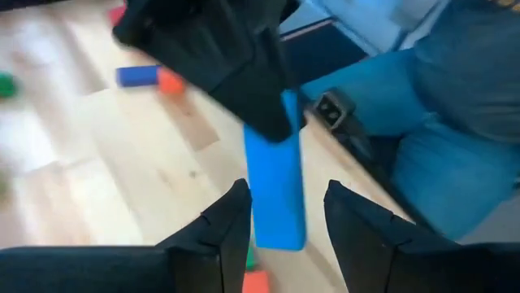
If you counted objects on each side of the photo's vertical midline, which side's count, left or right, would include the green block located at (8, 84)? left
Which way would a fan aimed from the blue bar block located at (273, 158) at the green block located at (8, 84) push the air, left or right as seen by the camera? left
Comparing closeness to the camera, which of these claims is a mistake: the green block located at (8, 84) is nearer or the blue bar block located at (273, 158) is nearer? the green block is nearer
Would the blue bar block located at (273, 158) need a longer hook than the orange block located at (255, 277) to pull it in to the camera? no
